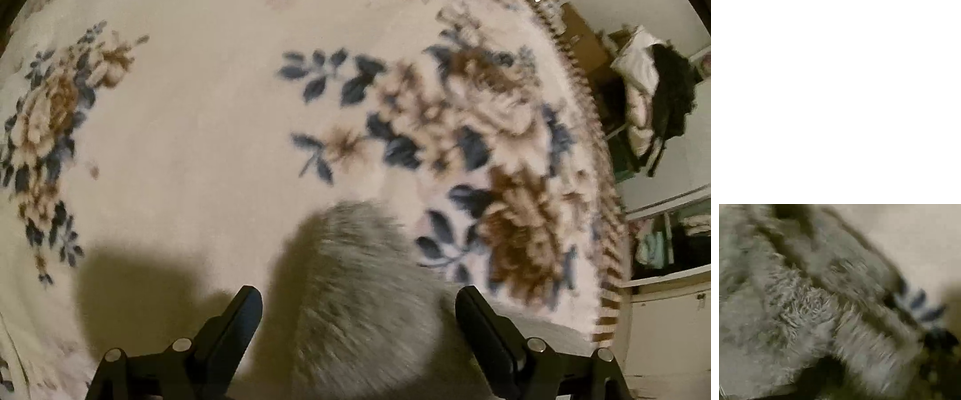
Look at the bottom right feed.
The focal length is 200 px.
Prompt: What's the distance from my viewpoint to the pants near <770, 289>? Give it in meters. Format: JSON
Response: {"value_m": 0.117}

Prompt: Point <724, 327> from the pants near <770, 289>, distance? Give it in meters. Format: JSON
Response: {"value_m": 0.040}

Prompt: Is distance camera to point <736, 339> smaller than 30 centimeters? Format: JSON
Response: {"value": true}

